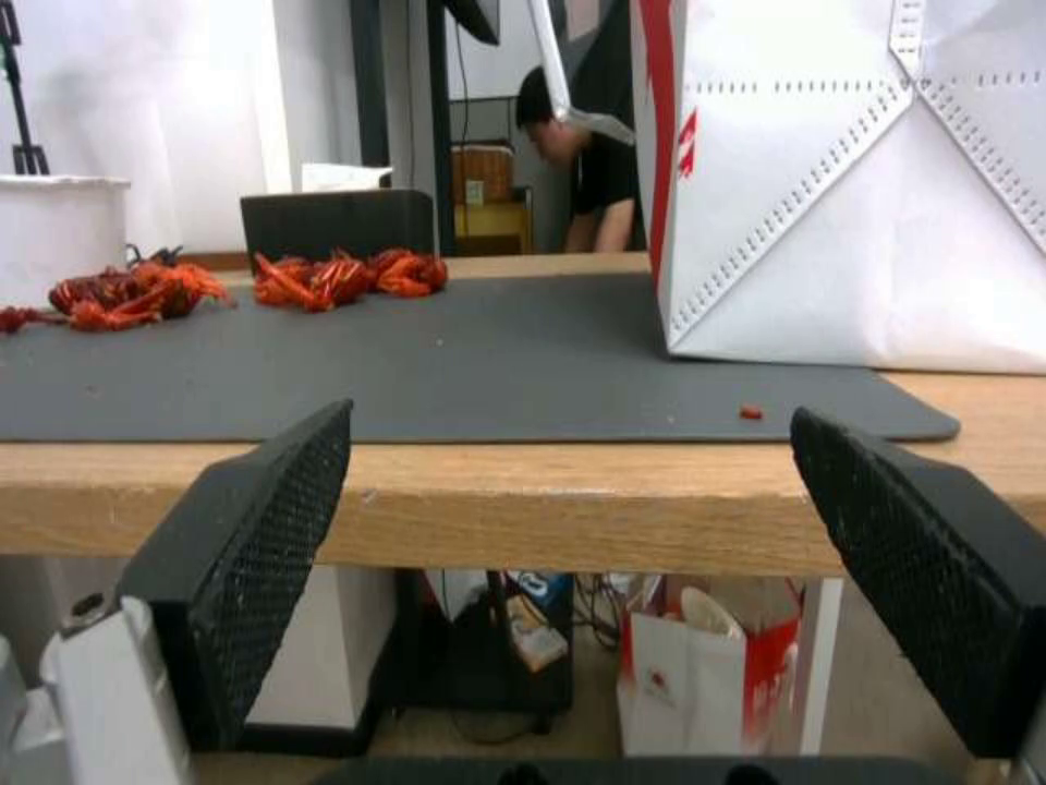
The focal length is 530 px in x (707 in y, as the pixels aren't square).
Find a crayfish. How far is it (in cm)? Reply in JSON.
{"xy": [300, 281], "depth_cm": 48.7}
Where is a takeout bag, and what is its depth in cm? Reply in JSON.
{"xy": [840, 154], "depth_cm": 24.0}
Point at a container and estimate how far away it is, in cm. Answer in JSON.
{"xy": [60, 221], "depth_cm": 48.5}
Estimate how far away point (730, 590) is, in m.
1.109
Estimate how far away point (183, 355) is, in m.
0.330
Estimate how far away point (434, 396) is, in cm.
24.5
